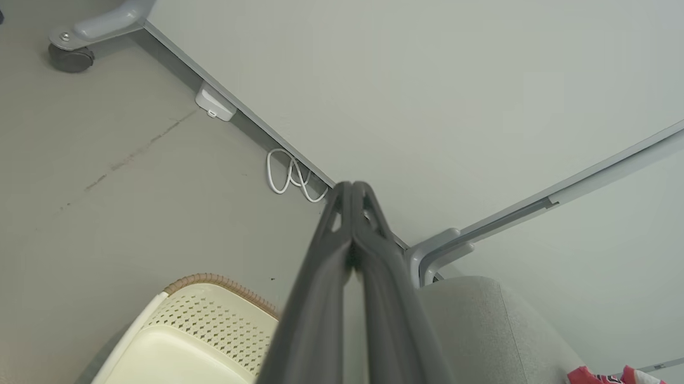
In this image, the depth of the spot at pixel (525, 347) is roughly 53.7 centimeters.
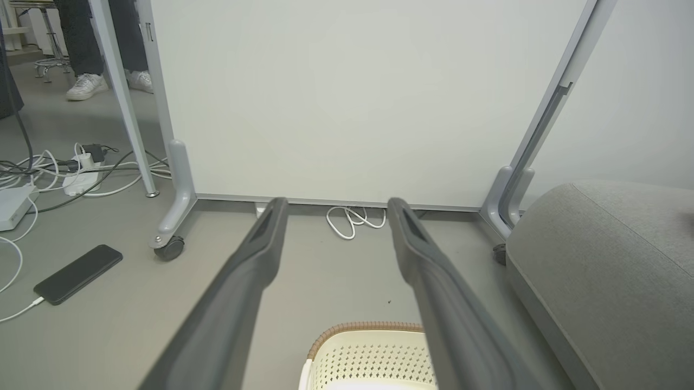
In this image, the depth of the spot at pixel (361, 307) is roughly 60.6 centimeters.
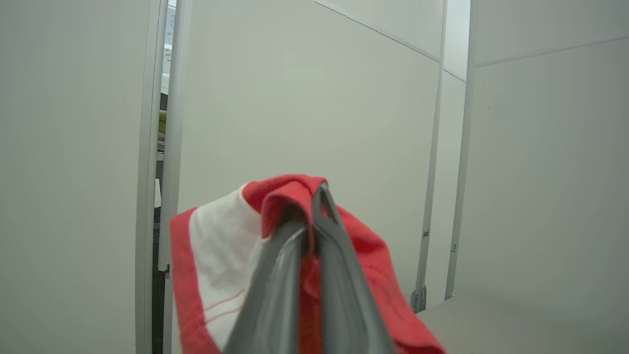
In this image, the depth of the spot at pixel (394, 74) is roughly 85.8 centimeters.
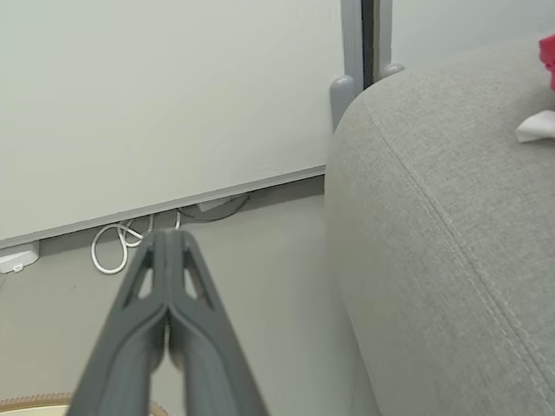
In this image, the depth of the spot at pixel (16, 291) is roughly 76.5 centimeters.
